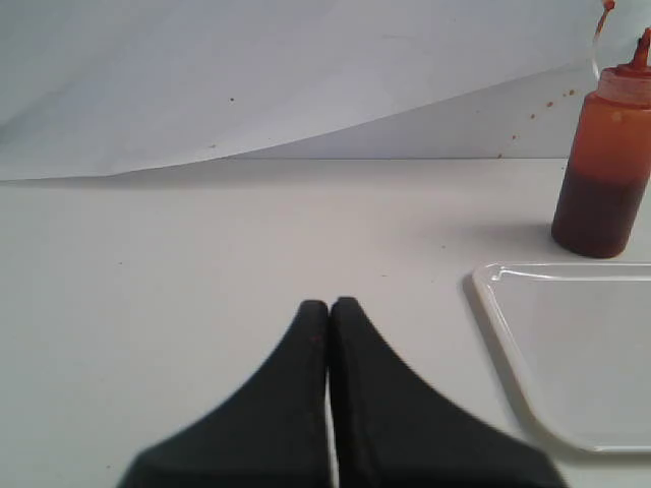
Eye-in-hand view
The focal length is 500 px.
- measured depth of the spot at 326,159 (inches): 27.5
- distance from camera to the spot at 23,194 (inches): 23.7
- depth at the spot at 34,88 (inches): 22.9
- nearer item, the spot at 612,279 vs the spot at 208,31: spot at 612,279
